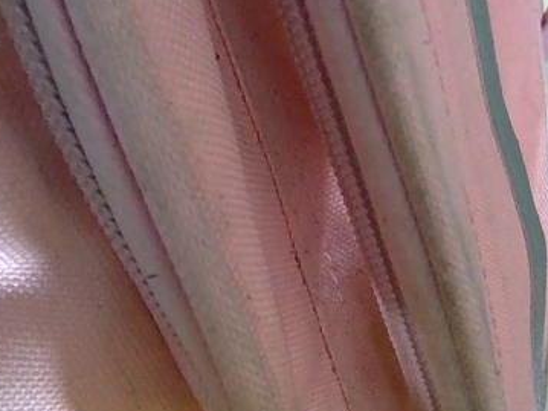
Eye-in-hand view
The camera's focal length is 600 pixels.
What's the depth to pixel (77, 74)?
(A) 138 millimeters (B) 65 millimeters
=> (B) 65 millimeters
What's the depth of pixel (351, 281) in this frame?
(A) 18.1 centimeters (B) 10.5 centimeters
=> (B) 10.5 centimeters
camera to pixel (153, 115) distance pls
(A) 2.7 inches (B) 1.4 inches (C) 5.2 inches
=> (A) 2.7 inches
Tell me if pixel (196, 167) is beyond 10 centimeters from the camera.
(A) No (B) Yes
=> (A) No
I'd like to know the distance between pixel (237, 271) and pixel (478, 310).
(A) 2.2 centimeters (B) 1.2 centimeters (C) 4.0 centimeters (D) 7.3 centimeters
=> (C) 4.0 centimeters
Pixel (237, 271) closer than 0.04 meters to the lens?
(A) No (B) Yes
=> (A) No
